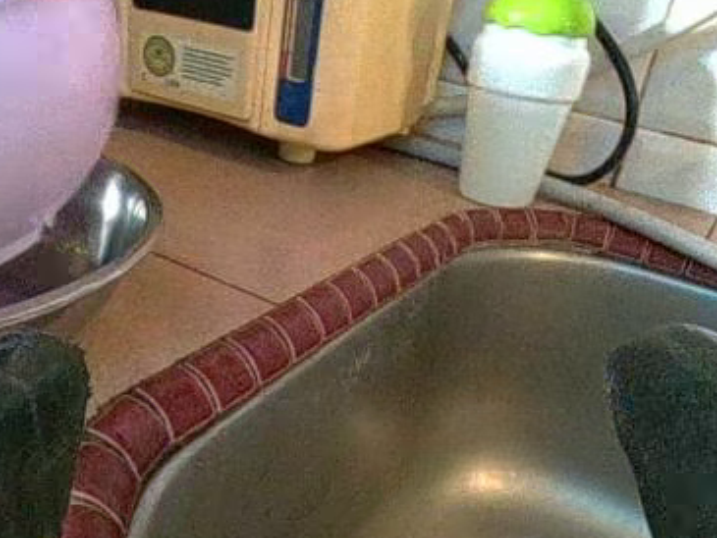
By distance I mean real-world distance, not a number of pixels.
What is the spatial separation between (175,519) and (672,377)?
146 millimetres

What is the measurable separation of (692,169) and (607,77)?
0.069 metres

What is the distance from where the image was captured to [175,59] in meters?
0.384

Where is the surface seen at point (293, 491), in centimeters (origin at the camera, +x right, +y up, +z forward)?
(-2.3, -7.9, 27.5)

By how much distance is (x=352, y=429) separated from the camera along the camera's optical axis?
0.311 meters

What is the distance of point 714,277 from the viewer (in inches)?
15.00

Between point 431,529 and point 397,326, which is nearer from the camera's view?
point 397,326

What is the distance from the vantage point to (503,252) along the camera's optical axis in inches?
15.13

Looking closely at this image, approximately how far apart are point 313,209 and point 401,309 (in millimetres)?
65

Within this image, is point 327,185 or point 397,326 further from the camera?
point 327,185

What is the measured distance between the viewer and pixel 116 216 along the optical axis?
0.801ft

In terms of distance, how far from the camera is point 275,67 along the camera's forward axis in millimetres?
363

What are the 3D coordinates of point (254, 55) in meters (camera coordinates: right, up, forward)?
(-0.049, 0.098, 0.366)

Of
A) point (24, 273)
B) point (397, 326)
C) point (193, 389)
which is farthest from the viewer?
point (397, 326)

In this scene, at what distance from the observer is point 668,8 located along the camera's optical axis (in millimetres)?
440

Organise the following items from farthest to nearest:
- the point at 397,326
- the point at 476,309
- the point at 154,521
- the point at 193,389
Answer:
1. the point at 476,309
2. the point at 397,326
3. the point at 193,389
4. the point at 154,521

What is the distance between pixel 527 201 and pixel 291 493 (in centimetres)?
20.4

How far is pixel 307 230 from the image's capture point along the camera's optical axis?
13.11 inches

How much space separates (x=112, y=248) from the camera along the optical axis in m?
0.238

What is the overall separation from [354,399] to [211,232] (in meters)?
0.087

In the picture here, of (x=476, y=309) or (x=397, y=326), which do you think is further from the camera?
(x=476, y=309)

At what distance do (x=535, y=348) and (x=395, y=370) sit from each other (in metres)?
0.094

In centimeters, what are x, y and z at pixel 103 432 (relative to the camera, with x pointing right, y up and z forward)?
(-6.2, -4.0, 18.6)
